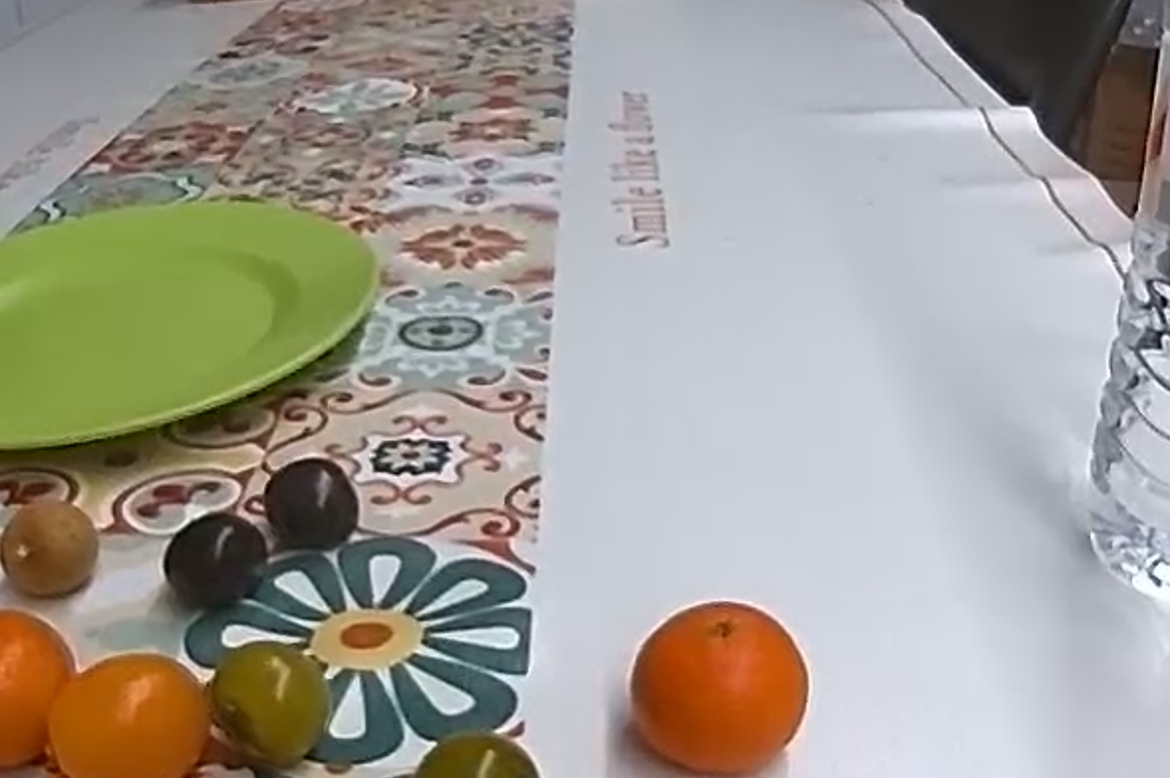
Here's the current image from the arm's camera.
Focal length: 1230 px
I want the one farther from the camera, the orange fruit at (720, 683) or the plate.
plate
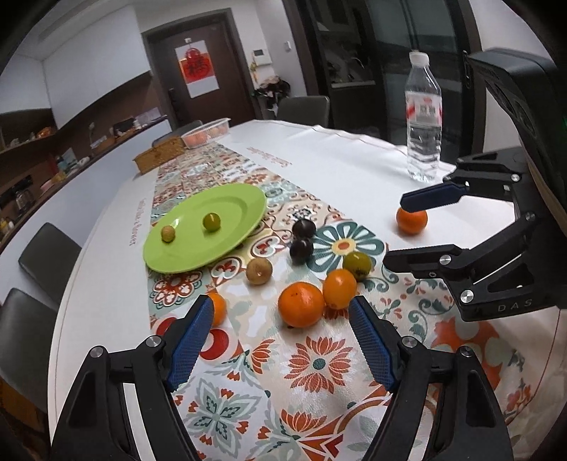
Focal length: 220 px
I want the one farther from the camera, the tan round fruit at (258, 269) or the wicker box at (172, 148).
wicker box
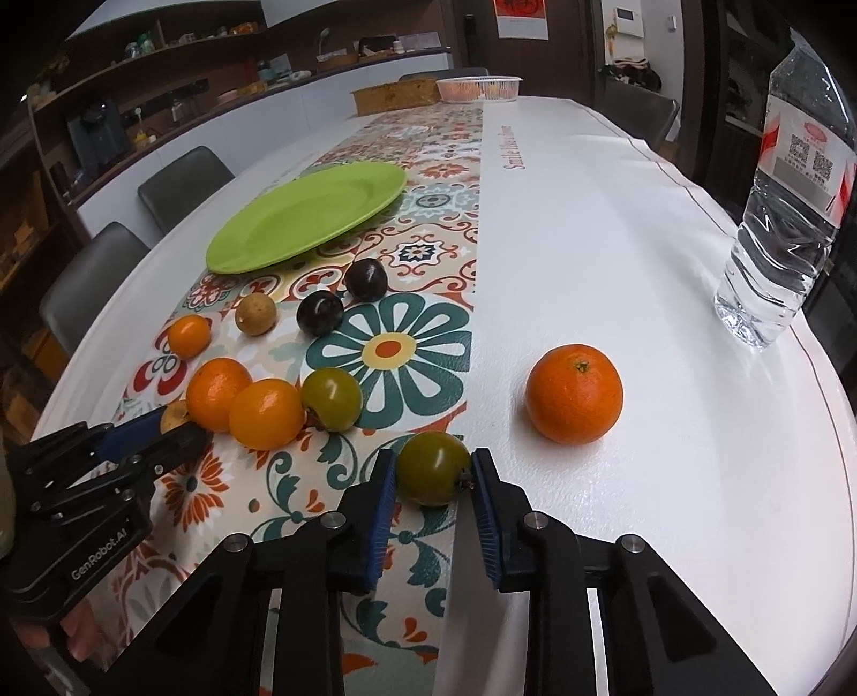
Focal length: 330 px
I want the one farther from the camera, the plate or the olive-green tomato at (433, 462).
plate
